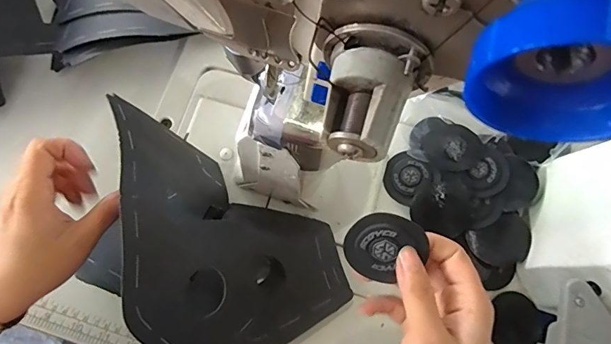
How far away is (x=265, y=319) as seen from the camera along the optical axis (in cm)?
35.1

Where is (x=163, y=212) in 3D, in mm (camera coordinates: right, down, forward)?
(-104, 29, 305)

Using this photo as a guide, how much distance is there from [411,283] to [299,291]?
0.131m

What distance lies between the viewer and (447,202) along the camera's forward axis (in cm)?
41.2

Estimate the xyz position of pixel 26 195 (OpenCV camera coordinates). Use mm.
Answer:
(-179, 15, 263)

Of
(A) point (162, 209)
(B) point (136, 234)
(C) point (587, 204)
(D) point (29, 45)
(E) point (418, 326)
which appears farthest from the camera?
(D) point (29, 45)

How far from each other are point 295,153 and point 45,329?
278 mm

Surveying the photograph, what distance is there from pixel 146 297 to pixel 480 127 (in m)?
0.345

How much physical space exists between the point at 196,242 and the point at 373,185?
183mm

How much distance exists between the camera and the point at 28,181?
10.38 inches

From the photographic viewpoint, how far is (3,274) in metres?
0.265

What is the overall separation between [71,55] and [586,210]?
1.548ft

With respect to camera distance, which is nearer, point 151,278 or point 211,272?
point 151,278

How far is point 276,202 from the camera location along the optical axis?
0.403 m

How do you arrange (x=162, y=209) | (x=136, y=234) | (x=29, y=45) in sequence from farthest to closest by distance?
(x=29, y=45)
(x=162, y=209)
(x=136, y=234)

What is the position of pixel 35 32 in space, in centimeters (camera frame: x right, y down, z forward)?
(-26.4, -13.6, 40.7)

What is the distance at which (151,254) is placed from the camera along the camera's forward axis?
0.285 m

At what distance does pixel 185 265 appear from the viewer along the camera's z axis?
302mm

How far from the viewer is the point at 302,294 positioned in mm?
365

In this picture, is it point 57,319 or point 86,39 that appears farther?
point 86,39

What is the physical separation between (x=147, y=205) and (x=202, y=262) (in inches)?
2.32

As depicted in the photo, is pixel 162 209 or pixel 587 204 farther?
pixel 587 204

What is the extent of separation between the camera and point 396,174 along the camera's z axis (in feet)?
1.392
